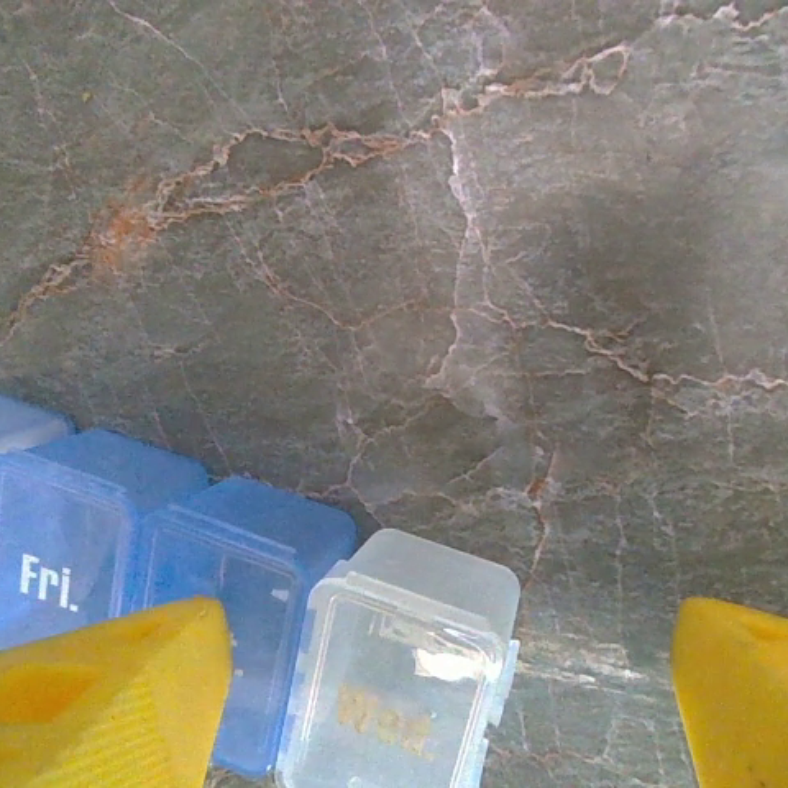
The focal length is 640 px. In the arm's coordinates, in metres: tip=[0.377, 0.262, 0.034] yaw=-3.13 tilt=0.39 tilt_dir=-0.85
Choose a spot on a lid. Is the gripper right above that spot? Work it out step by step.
Lid: at (248, 542)
Spot straight below the gripper: (452, 629)
Gap right in the picture ≈ -0.030 m
Gap up in the picture ≈ 0.012 m
Picture right, in the arm's axes = (cos(yaw), sin(yaw)) = (cos(-3.13), sin(-3.13)) = (-1.000, -0.012)
Picture up, in the arm's axes = (-sin(yaw), cos(yaw)) = (0.012, -1.000)
Move = gap right × picture right + gap up × picture up = -0.030 × (-1.000, -0.012) + 0.012 × (0.012, -1.000) = (0.030, -0.012) m
New position = tip + move = (0.377, 0.262) + (0.030, -0.012) = (0.407, 0.250) m
Length of the move = √(0.030² + (-0.012)²) = 0.032 m
Lined up (within 0.02 m)? 0.032 ≥ 0.02, so no
